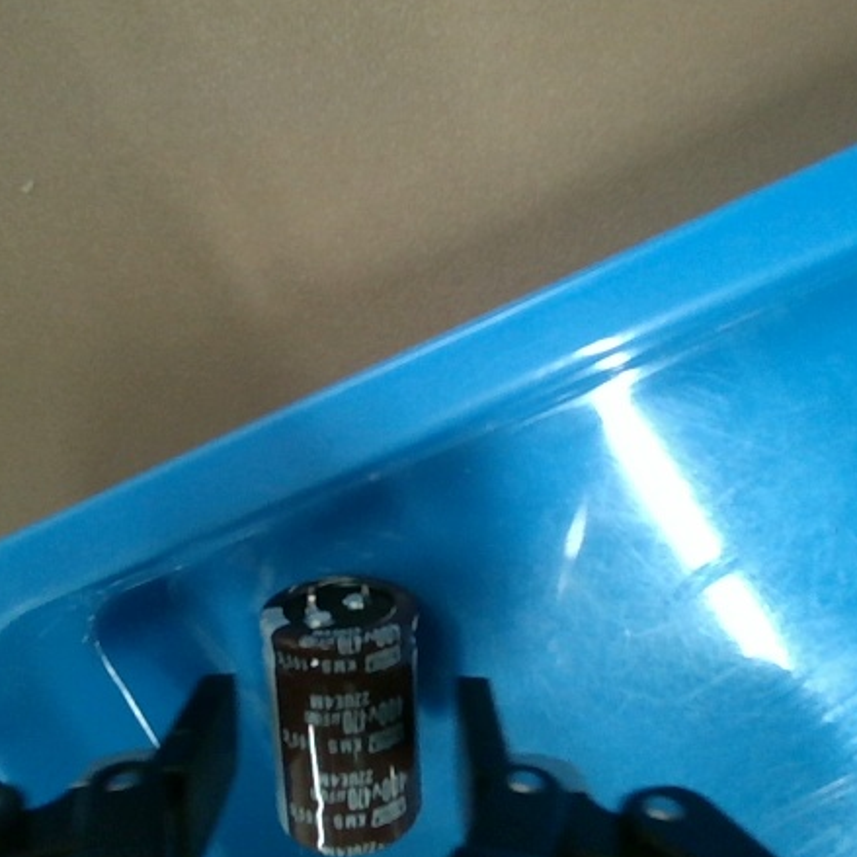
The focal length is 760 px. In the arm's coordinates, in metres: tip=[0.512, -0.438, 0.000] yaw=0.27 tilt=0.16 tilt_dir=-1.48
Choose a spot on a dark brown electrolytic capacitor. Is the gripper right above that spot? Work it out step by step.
Dark brown electrolytic capacitor: pixel (338, 731)
Spot straight below the gripper: (343, 743)
Gap right in the image ~ 0.001 m
Gap up in the image ~ 0.019 m
Image right, in the arm's axes = (cos(yaw), sin(yaw)) = (cos(0.27), sin(0.27)) = (0.964, 0.267)
Image up, in the arm's axes = (-sin(yaw), cos(yaw)) = (-0.267, 0.964)
Move = gap right * image right + gap up * image up = 0.001 * (0.964, 0.267) + 0.019 * (-0.267, 0.964) = (-0.004, 0.019) m
New position = tip + move = (0.512, -0.438) + (-0.004, 0.019) = (0.508, -0.419) m
Length of the move = sqrt((-0.004)**2 + 0.019**2) = 0.019 m
Lined up (within 0.02 m)? 0.019 < 0.02, so yes
